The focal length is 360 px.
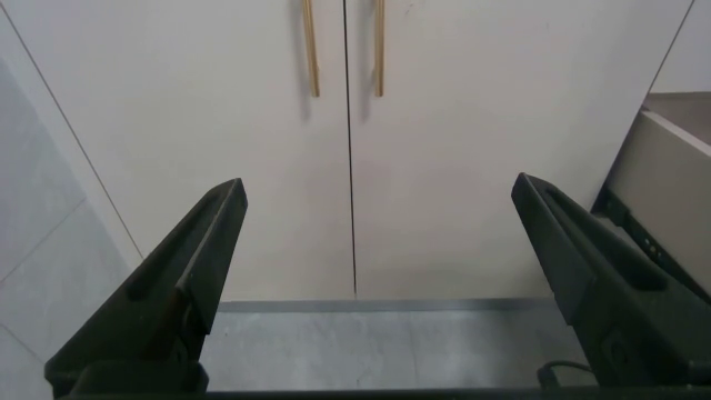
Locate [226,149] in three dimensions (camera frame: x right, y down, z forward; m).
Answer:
(-0.192, -0.083, 0.544)

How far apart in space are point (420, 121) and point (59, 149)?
0.539 m

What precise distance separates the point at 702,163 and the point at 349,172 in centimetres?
45.4

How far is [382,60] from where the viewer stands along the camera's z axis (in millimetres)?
441

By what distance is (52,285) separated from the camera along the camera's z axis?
52.6cm

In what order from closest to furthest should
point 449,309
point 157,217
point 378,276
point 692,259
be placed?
point 692,259, point 157,217, point 378,276, point 449,309

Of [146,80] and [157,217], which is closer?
[146,80]

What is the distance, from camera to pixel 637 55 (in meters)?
0.463

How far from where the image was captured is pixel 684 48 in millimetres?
461

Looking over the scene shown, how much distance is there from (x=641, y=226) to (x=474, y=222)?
0.242 m

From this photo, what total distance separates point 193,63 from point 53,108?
0.716 ft

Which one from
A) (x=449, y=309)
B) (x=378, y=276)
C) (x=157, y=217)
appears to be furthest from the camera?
(x=449, y=309)

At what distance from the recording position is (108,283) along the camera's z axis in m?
0.642

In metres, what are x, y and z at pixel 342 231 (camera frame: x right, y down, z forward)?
(-0.020, 0.050, 0.659)

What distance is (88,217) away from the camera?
0.599 meters

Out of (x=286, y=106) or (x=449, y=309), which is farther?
(x=449, y=309)

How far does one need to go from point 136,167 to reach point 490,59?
1.770ft

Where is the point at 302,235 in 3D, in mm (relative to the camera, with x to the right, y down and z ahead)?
(-93, 56, 661)

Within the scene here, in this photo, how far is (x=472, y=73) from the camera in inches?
18.75

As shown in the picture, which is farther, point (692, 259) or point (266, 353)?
point (266, 353)

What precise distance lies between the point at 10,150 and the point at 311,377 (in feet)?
2.125

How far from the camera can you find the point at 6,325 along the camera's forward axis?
0.456 metres

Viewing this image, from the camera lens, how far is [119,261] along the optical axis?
674 millimetres
